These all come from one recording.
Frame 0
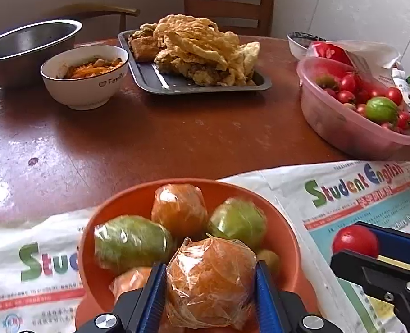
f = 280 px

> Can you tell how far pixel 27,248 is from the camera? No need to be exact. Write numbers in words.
eighteen centimetres
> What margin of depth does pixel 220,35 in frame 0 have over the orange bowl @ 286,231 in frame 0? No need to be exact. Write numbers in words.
twenty centimetres
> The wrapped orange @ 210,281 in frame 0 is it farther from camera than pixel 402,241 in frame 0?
no
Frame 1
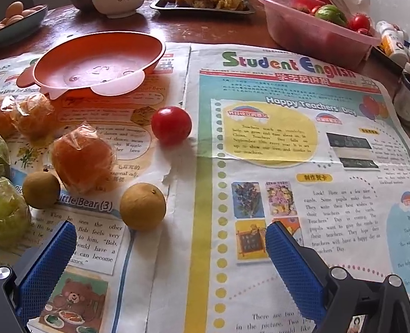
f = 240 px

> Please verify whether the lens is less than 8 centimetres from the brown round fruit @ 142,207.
no
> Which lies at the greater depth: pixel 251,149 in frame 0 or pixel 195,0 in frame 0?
pixel 195,0 in frame 0
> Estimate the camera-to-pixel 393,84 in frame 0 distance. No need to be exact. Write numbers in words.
thirty-nine centimetres
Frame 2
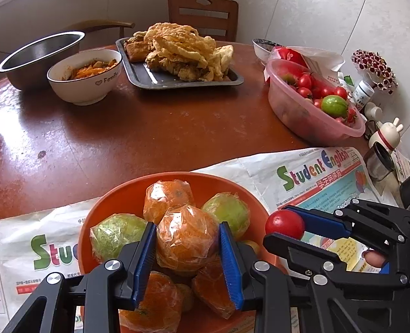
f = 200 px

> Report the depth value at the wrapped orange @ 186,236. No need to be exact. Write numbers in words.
ten centimetres
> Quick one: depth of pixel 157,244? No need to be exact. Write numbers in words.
eleven centimetres
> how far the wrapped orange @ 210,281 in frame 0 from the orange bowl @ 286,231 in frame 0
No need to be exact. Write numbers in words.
twelve centimetres
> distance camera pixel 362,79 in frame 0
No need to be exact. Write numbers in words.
forty centimetres
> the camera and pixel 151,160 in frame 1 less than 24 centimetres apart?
yes
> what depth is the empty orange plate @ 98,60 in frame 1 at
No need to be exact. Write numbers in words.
twenty-four centimetres
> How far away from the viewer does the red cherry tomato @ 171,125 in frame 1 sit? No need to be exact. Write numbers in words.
fifteen centimetres
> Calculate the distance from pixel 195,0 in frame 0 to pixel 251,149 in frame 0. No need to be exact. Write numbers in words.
eighty-six centimetres
